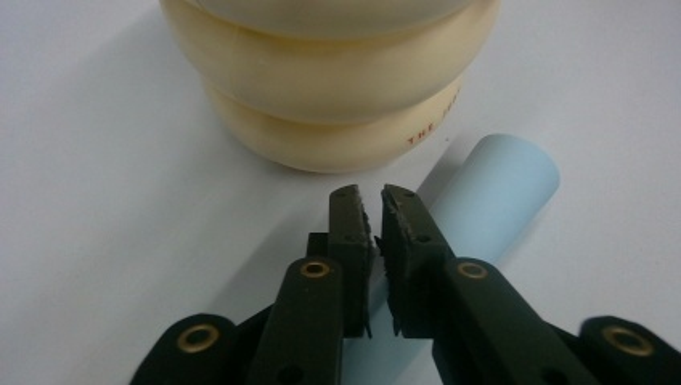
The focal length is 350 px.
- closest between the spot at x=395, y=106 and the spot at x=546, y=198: spot at x=395, y=106
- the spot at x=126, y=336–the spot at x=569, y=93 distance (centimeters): 20.4
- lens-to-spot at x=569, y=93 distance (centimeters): 15.8
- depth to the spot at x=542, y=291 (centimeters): 12.5
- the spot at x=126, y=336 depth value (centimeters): 11.6
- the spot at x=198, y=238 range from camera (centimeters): 12.9
